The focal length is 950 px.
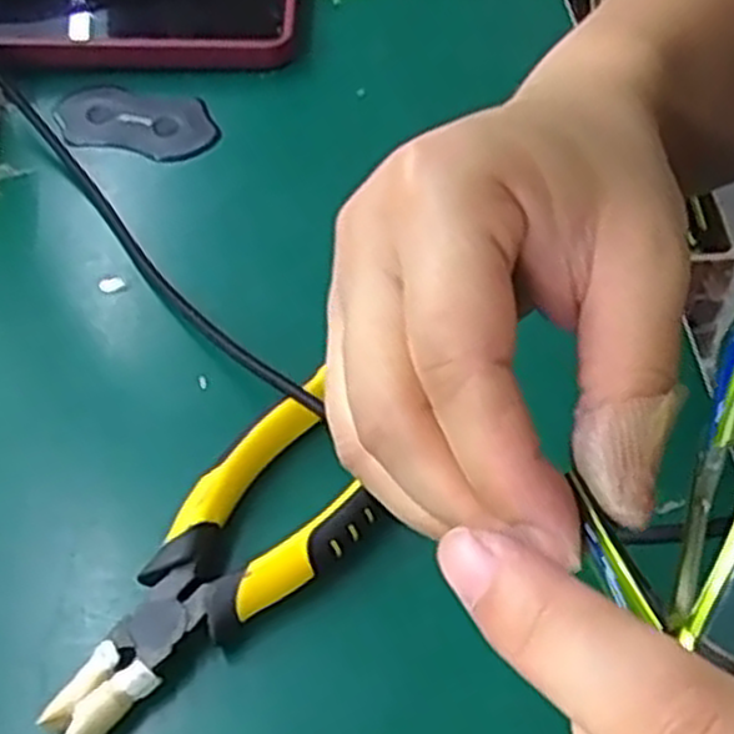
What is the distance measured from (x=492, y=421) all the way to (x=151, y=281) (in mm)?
274

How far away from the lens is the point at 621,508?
182 millimetres

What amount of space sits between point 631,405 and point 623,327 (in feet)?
0.06

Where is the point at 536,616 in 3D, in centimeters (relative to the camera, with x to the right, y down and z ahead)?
(2.4, 3.5, 13.0)

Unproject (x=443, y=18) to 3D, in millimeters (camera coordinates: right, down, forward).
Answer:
(41, -183, 520)

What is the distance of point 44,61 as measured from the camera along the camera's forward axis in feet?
1.62

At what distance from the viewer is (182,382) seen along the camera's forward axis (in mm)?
391

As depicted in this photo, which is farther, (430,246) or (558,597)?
(430,246)

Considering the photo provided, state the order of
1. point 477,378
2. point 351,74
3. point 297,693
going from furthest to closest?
1. point 351,74
2. point 297,693
3. point 477,378

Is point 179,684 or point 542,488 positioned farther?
point 179,684

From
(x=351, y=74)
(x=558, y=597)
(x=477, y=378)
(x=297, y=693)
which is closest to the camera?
(x=558, y=597)

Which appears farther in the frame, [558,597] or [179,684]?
[179,684]

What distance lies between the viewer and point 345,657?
31.7 cm

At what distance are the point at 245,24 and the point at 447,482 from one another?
37.0 centimetres

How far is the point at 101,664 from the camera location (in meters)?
0.31

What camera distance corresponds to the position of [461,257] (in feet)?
0.59

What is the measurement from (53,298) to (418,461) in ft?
0.89

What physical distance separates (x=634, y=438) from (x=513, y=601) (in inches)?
2.48

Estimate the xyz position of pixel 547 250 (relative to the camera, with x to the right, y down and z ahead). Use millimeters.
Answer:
(37, -23, 197)

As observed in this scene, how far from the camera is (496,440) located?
0.18m

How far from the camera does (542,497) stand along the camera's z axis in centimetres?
17.9

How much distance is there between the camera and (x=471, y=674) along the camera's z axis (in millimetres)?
314

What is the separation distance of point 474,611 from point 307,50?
41.8cm
